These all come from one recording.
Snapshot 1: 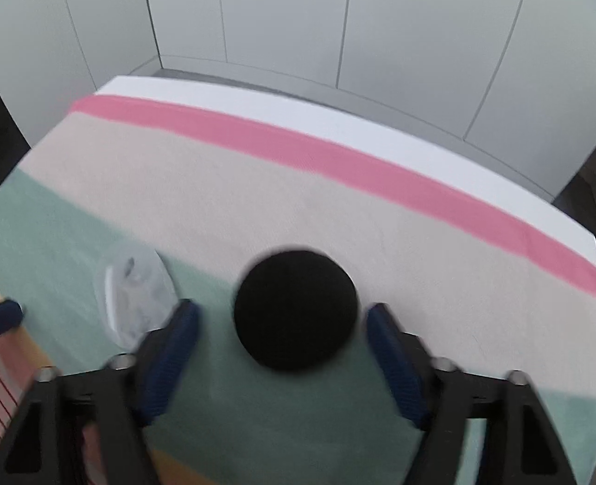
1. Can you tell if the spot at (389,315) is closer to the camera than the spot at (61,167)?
Yes.
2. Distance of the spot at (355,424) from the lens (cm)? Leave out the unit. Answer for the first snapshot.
9.5
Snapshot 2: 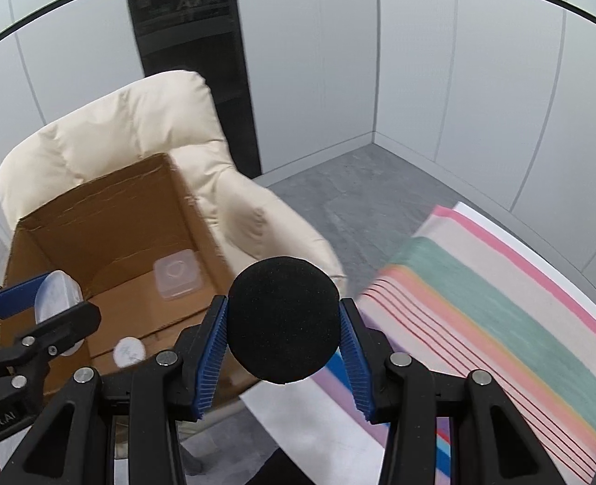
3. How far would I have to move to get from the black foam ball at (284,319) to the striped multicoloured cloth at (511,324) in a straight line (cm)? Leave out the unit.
41.5
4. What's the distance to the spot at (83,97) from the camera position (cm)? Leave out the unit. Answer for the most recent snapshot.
61.9
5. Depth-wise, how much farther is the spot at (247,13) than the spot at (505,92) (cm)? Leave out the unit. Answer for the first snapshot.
16.3
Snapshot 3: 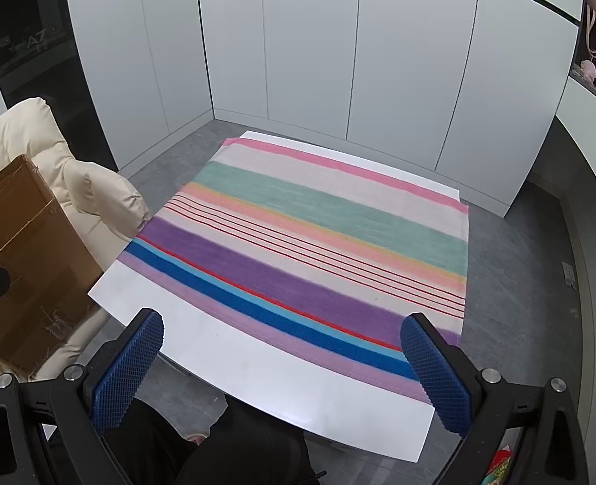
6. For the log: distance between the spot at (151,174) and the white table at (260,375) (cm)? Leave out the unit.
131.1
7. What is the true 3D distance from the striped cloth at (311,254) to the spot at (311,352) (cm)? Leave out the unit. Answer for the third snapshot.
15.7
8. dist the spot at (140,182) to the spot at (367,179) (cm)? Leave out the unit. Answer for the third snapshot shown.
118.0
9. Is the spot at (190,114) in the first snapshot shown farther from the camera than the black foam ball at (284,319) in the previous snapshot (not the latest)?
Yes.
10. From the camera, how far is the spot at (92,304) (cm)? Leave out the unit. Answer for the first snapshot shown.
11.0
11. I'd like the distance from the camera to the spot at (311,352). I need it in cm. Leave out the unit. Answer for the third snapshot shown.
34.7
